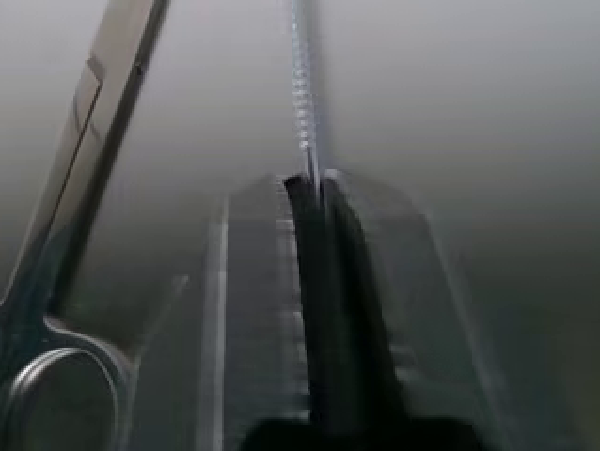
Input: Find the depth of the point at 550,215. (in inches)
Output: Estimated at 4 in.
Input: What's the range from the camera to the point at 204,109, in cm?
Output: About 12 cm from the camera.
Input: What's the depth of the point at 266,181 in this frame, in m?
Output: 0.11 m from the camera.
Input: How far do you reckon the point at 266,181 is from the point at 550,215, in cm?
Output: Around 4 cm, point to point.
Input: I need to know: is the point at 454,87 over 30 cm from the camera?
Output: Nope
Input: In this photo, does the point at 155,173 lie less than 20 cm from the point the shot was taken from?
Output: Yep
